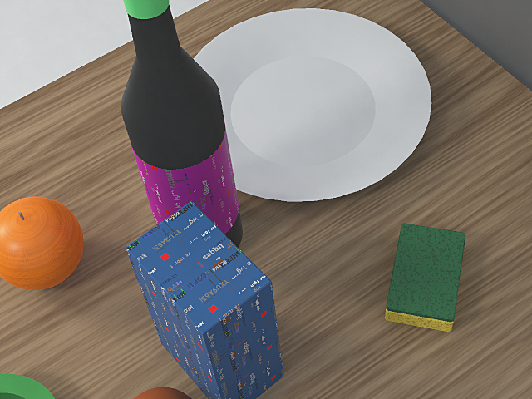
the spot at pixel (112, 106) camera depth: 917 mm
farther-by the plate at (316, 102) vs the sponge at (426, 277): 149 mm
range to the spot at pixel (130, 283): 792 mm
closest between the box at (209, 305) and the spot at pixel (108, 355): the box at (209, 305)
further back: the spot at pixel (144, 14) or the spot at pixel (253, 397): the spot at pixel (253, 397)
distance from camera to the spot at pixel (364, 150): 852 mm
